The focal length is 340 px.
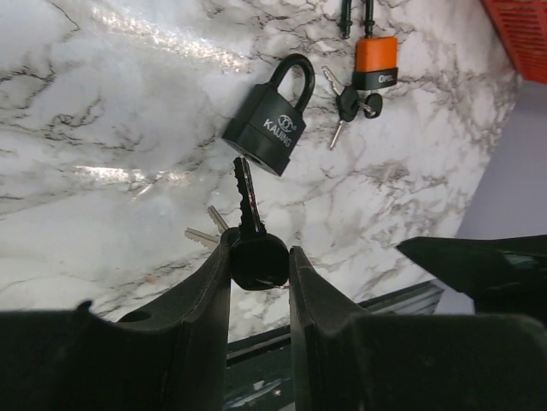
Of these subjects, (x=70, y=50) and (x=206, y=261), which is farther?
(x=70, y=50)

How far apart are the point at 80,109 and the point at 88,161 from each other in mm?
30

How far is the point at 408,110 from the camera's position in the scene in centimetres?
39.5

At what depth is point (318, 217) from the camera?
363 millimetres

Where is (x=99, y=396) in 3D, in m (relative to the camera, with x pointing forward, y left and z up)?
(0.041, 0.022, -0.023)

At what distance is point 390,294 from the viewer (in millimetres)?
586

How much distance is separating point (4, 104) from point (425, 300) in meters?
0.77

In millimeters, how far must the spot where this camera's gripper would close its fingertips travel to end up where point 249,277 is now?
17

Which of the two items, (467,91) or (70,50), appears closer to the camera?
(70,50)

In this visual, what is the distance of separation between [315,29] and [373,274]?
362mm

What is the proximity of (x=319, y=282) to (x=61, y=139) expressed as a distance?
16.8 cm

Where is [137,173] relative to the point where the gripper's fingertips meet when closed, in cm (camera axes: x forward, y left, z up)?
(7.0, 8.5, 4.2)

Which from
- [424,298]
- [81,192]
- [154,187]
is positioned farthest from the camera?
[424,298]

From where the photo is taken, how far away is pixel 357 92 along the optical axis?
0.31 metres

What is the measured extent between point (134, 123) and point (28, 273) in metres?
0.11

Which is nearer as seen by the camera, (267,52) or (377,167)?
(267,52)

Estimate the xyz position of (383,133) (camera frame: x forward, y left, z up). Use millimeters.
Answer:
(379, -122, 87)

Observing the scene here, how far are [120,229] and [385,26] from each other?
292mm

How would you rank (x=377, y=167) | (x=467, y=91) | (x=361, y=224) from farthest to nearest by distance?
(x=467, y=91) → (x=361, y=224) → (x=377, y=167)

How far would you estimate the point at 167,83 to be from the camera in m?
0.21

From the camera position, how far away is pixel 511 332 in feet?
0.11

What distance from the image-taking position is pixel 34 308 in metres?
0.21

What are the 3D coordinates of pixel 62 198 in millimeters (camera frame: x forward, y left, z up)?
(196, 126, 7)

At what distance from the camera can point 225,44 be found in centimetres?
22.2

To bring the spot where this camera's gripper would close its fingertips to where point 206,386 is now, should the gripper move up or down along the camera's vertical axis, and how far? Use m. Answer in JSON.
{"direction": "down", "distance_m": 0.026}

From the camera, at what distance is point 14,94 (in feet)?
0.54

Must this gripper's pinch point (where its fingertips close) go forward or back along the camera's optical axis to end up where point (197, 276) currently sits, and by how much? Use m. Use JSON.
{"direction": "back", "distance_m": 0.045}
